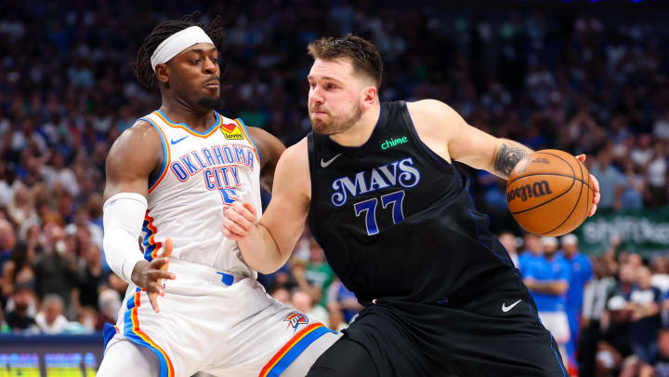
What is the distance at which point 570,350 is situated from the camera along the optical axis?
8641mm

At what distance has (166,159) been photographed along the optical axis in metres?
3.59

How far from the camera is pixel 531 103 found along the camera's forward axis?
50.4 feet

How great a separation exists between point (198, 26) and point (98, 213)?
6.39m

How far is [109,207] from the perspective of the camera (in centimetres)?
341

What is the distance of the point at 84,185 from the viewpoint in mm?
10719

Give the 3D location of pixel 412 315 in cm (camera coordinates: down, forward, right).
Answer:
(57, 350, 35)

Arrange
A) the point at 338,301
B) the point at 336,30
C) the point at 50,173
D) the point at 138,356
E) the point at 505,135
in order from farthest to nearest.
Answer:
the point at 336,30
the point at 505,135
the point at 50,173
the point at 338,301
the point at 138,356

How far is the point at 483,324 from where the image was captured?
344cm

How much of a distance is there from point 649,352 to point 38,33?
39.1 feet

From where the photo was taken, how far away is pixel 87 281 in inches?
338

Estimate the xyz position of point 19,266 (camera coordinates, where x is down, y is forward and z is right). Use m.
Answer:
(0.87, 8.65, -3.50)

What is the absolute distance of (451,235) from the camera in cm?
348

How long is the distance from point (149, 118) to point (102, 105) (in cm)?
990

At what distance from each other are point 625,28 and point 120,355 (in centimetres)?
1683

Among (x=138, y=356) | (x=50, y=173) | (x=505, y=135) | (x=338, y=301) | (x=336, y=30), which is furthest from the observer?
(x=336, y=30)

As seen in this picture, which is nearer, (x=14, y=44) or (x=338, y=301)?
(x=338, y=301)

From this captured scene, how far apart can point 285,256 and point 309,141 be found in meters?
0.57

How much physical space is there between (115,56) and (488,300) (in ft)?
40.5

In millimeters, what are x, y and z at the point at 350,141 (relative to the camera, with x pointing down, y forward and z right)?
(-220, 3609, 76)

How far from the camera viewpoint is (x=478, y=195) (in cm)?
1184

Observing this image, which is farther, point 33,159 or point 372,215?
point 33,159

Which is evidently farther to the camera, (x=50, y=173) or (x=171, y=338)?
(x=50, y=173)
